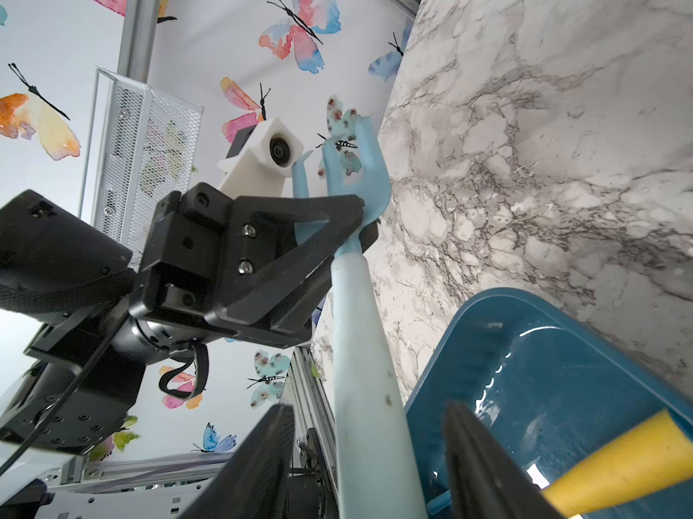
- Depth reading at the spot at (174,29)? Answer in a sentence.
- In camera coordinates, the spot at (174,29) has a depth of 45.9 cm.
- Depth reading at the spot at (397,190)? Answer in a sentence.
- In camera coordinates, the spot at (397,190) has a depth of 44.2 cm.
- Depth reading at the spot at (106,222)? Answer in a sentence.
- In camera coordinates, the spot at (106,222) has a depth of 47.2 cm.
- Depth reading at the spot at (671,219)? Answer in a sentence.
- In camera coordinates, the spot at (671,219) has a depth of 16.5 cm.
- Depth reading at the spot at (188,449)? Answer in a sentence.
- In camera coordinates, the spot at (188,449) has a depth of 70.9 cm.
